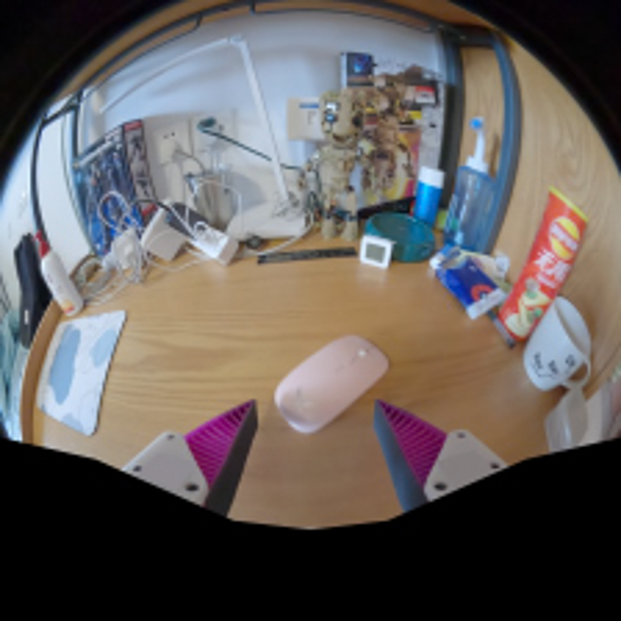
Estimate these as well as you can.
<question>I'm wondering how far the point at (131, 386) is from the point at (395, 292). [mm] A rough figure will do.</question>
<answer>Taking depth into account, the point at (395, 292) and the point at (131, 386) are 364 mm apart.</answer>
<question>Check which of the point at (131, 386) and the point at (156, 336) is farther from the camera.</question>
<answer>As for the point at (131, 386) and the point at (156, 336), the farther away is the point at (156, 336).</answer>
<question>Nearer to camera: the point at (151, 469), or the point at (395, 292)?</question>
<answer>The point at (151, 469) and the point at (395, 292) differ in depth, and the closer of them is the point at (151, 469).</answer>
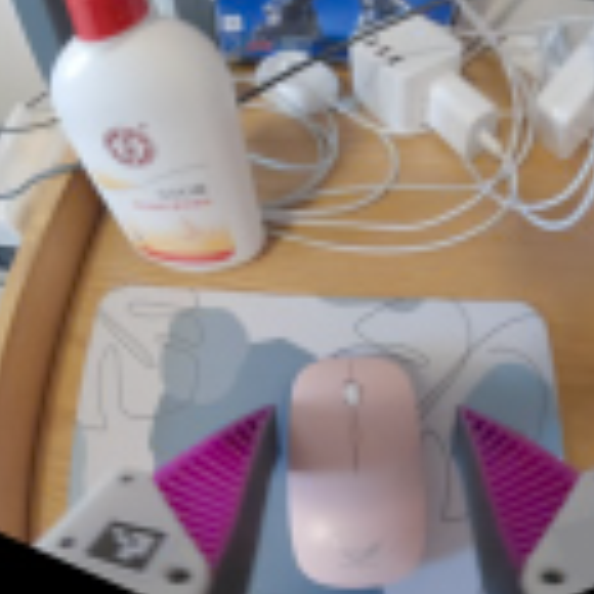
<question>I'm wondering how far the point at (58, 253) is from the point at (458, 145). [mm] A rough figure will do.</question>
<answer>Taking depth into account, the point at (458, 145) and the point at (58, 253) are 272 mm apart.</answer>
<question>Check which of the point at (294, 145) and the point at (140, 345) is farther from the camera.</question>
<answer>As for the point at (294, 145) and the point at (140, 345), the farther away is the point at (294, 145).</answer>
<question>Nearer to camera: the point at (458, 145), or the point at (104, 396)?</question>
<answer>The point at (458, 145) and the point at (104, 396) differ in depth, and the closer of them is the point at (104, 396).</answer>
